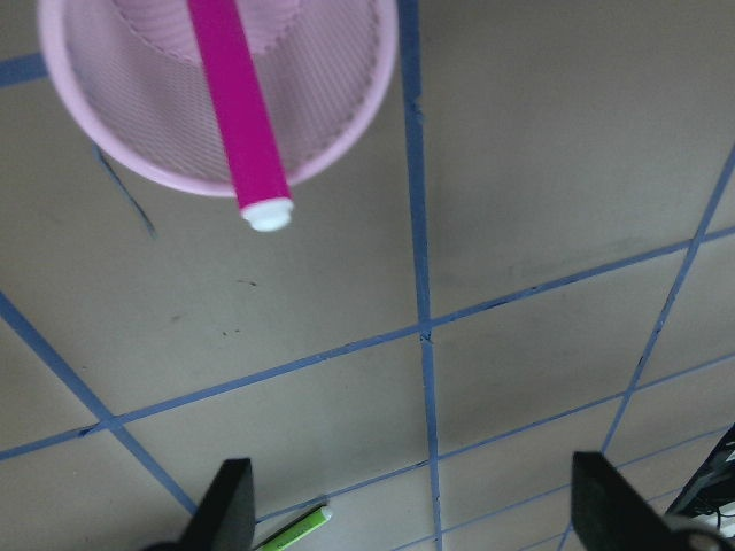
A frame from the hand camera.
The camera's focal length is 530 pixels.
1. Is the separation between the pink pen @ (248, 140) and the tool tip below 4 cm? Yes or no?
No
